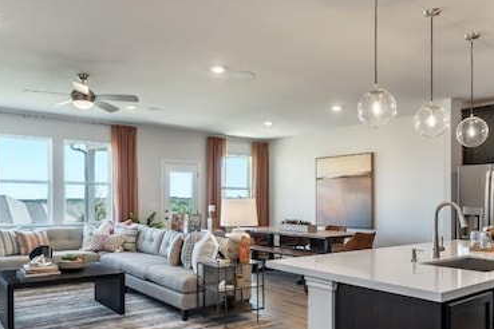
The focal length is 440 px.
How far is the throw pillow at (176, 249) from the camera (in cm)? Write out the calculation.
Endpoints: (178, 232), (174, 265)
Real size: about 39.5 cm
Apparent size = sqrt((178 - 174)^2 + (265 - 232)^2) = 33 px
Distance = focal length * real size / apparent size = 440 * 39.5 / 33 = 526.7 cm
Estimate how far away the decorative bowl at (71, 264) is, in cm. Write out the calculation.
Endpoints: (57, 264), (86, 261)
Real size: about 31.9 cm
Apparent size = sqrt((86 - 57)^2 + (264 - 261)^2) = 29 px
Distance = focal length * real size / apparent size = 440 * 31.9 / 29 = 484.0 cm
